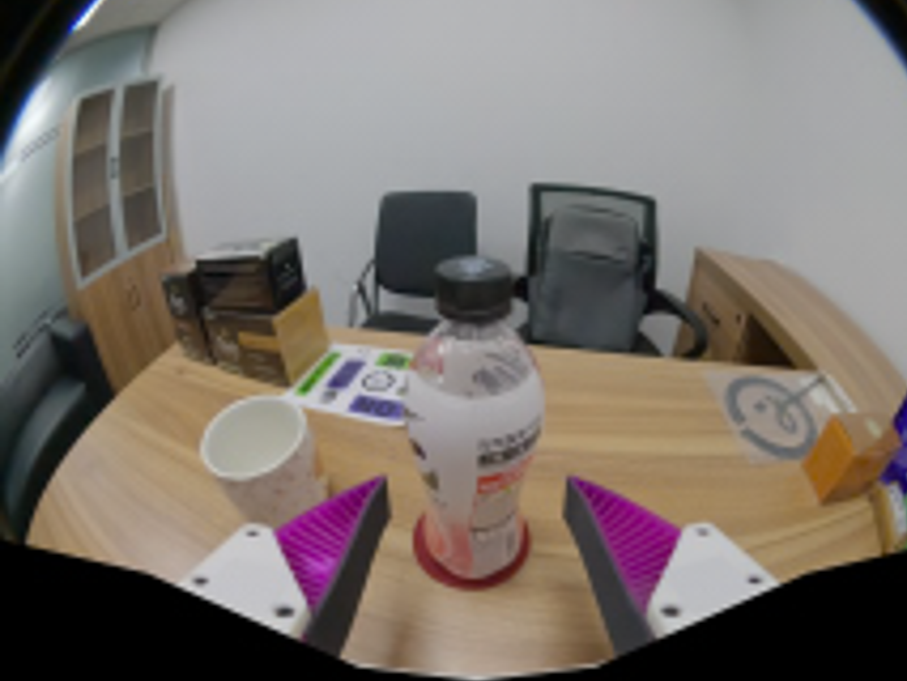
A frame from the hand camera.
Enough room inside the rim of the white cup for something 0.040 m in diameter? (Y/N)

Y

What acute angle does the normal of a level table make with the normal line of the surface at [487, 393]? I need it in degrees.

Approx. 57 degrees

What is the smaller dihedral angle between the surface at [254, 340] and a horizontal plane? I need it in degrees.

Approx. 90 degrees

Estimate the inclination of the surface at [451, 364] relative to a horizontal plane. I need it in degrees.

Approx. 58 degrees

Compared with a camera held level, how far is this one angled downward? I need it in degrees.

Approx. 30 degrees

